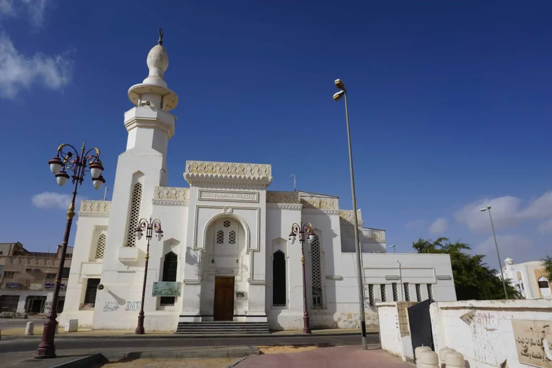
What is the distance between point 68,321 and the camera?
1938cm

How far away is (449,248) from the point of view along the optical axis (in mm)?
29531

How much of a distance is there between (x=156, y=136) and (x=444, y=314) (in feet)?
70.5

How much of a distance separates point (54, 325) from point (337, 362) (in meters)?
8.30

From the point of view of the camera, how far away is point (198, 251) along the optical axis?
66.6 ft

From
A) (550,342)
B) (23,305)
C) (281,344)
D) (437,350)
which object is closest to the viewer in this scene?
(550,342)

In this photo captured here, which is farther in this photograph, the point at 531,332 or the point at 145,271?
the point at 145,271

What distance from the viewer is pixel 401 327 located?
375 inches

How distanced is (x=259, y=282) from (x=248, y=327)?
101 inches

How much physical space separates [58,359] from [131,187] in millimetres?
14214

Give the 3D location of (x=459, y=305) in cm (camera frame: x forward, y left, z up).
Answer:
(709, -380, -252)

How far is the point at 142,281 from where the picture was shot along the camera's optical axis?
20.4 meters

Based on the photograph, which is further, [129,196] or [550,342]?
[129,196]

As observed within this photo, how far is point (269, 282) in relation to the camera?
20906 mm

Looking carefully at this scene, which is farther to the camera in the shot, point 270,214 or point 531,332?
point 270,214

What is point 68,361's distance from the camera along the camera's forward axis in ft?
29.3

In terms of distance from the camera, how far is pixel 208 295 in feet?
66.3

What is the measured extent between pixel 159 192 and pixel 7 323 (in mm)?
17976

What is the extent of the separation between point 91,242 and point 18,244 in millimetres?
31860

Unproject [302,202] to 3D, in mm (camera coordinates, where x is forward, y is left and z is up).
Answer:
(23953, -1864, -1318)

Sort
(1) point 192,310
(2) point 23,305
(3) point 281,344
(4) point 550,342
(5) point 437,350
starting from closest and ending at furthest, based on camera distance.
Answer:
(4) point 550,342 < (5) point 437,350 < (3) point 281,344 < (1) point 192,310 < (2) point 23,305

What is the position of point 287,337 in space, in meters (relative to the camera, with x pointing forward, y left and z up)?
(17.33, -0.56, -7.77)

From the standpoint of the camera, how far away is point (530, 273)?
46.0 meters
